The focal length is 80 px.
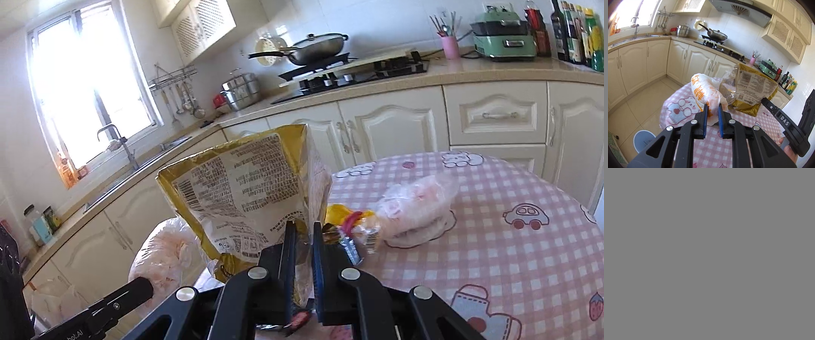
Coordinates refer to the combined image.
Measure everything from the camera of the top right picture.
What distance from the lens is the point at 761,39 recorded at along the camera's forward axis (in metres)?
1.01

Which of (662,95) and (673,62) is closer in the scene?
(662,95)

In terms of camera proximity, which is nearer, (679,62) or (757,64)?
(679,62)

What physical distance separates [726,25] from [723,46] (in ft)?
2.01

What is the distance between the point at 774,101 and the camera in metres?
0.85

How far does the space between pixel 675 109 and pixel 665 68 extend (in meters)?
1.31

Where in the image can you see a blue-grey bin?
(643, 141)

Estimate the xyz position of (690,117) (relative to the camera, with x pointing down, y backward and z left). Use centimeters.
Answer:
(9.2, -22.1, 6.6)

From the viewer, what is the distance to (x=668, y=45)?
3.273 ft

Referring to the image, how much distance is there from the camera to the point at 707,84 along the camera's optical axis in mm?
144

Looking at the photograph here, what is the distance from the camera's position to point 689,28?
4.053ft

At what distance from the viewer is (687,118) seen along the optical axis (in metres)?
0.21

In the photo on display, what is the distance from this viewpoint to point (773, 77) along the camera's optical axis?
827 mm

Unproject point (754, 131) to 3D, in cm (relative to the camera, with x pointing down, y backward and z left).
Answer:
(4.3, -5.8, -4.0)

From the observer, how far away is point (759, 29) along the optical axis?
3.053 ft

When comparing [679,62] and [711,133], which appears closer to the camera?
[711,133]

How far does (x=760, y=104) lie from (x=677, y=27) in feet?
6.86

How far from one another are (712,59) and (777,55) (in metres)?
1.20

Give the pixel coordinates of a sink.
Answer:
(632, 38)

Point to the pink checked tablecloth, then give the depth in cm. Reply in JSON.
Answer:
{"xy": [711, 146], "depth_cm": 16.7}
